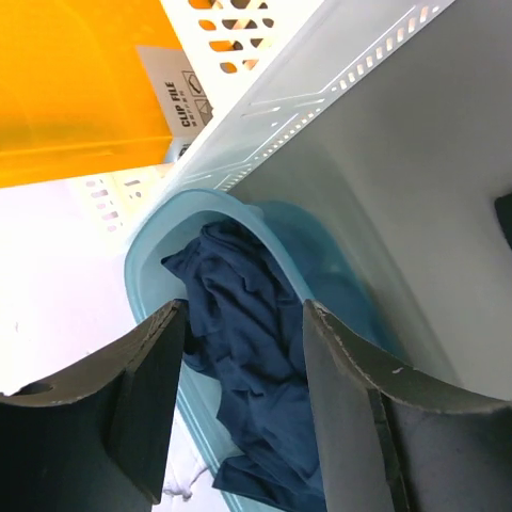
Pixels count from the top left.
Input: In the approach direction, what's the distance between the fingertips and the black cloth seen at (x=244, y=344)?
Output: 3in
